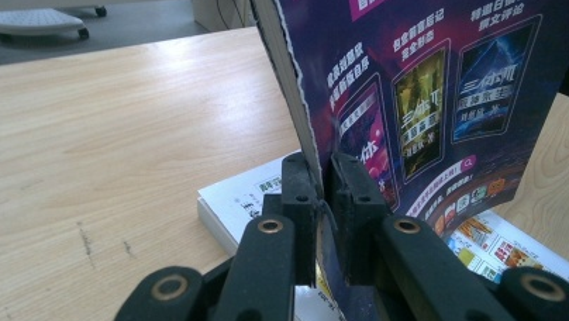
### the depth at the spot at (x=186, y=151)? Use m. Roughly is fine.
roughly 0.28m

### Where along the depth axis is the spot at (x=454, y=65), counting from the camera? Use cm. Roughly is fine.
roughly 15cm

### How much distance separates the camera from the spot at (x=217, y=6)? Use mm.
roughly 1631mm

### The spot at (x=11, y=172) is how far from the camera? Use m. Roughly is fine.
roughly 0.24m

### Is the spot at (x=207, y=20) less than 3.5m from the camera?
yes

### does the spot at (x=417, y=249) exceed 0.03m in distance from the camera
yes

